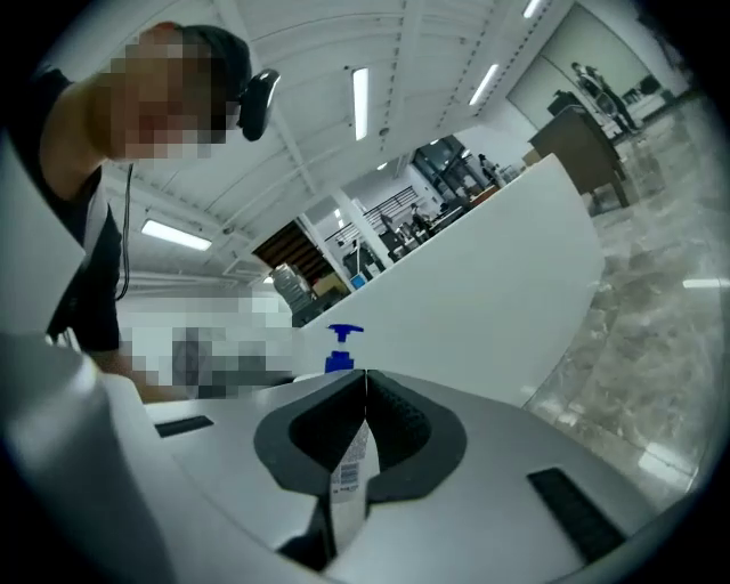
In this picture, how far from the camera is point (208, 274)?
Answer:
approximately 3036 mm
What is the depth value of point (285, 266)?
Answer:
approximately 3579 mm
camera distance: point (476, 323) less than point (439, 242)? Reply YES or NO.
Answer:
YES
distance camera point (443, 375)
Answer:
approximately 819 mm
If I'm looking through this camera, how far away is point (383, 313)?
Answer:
approximately 953 mm
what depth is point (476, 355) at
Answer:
approximately 791 mm
